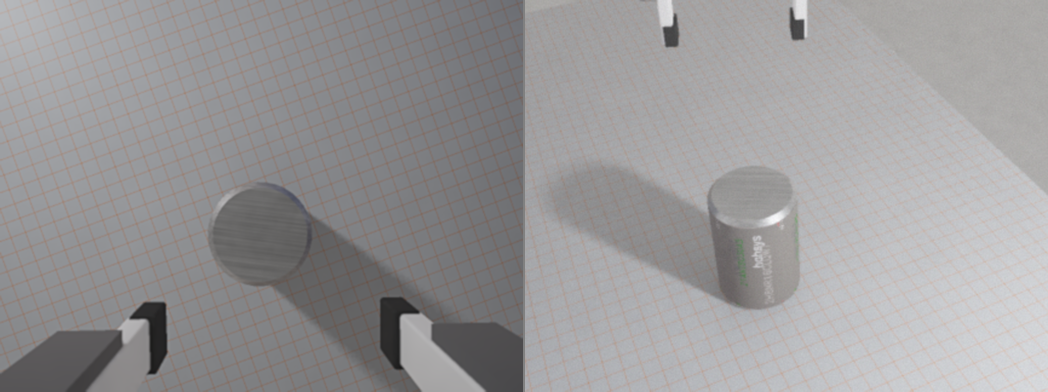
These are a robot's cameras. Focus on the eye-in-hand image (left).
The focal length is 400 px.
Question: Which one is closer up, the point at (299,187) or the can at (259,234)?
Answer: the can at (259,234)

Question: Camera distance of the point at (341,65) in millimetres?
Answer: 392 millimetres

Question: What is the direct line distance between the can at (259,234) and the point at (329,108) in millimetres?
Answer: 171 millimetres

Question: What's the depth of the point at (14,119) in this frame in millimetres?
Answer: 386 millimetres

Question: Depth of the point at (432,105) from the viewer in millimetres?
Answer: 394 millimetres

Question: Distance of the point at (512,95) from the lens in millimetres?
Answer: 395 millimetres

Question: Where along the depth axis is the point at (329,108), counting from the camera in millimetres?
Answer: 392 millimetres

